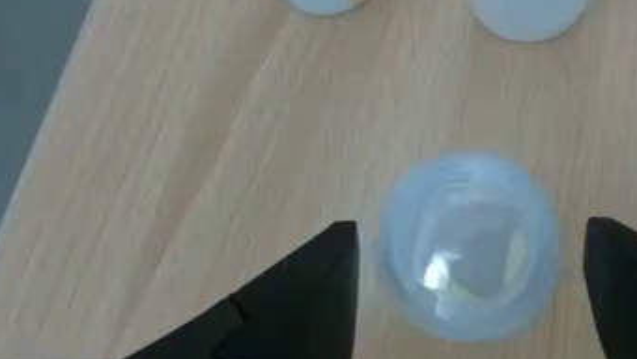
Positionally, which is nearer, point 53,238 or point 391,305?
point 391,305

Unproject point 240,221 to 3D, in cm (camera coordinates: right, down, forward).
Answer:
(-2.1, 1.1, 17.3)

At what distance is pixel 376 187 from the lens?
16.3 centimetres

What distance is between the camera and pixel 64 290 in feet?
0.604

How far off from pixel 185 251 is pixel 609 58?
0.416ft

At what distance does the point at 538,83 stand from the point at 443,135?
0.029 m

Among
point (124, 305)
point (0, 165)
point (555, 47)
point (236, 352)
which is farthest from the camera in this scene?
point (0, 165)

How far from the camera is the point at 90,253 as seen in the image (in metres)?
0.184

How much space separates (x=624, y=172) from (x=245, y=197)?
102mm

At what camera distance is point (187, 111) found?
184 millimetres

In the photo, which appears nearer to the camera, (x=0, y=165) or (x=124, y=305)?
(x=124, y=305)

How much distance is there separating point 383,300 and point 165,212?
6.7cm

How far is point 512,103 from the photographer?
0.156 meters

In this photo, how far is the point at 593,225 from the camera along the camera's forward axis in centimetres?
9.9

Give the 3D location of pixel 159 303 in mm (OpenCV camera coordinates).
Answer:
(-42, 33, 175)

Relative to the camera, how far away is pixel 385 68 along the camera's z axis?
0.168 m

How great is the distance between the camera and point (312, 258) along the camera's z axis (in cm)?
8.9

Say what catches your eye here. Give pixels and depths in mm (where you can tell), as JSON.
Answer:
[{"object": "board", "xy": [185, 137], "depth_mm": 182}, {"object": "small clear-bluish bottle", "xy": [466, 249]}]
